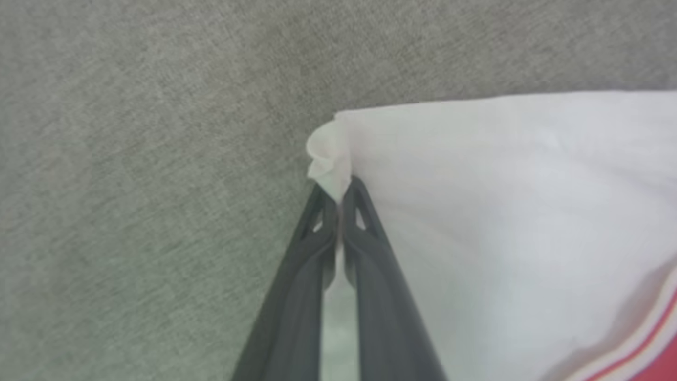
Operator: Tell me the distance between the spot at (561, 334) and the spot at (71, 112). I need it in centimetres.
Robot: 17 centimetres
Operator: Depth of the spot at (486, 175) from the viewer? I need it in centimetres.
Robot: 10 centimetres
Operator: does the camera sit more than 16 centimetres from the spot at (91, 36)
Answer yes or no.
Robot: no
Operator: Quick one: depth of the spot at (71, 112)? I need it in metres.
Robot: 0.10 metres
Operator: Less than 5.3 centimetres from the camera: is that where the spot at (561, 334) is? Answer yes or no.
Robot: no
